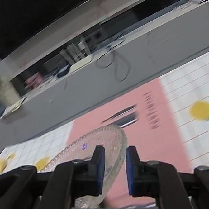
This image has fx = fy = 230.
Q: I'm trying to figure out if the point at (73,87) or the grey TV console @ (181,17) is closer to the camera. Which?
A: the grey TV console @ (181,17)
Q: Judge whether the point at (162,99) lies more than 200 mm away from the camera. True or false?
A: true
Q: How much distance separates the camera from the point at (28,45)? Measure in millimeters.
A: approximately 1804 mm
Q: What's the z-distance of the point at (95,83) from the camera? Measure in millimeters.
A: approximately 1657 mm
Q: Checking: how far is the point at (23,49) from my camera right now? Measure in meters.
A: approximately 1.822 m
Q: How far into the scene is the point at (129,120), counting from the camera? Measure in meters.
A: approximately 0.547 m
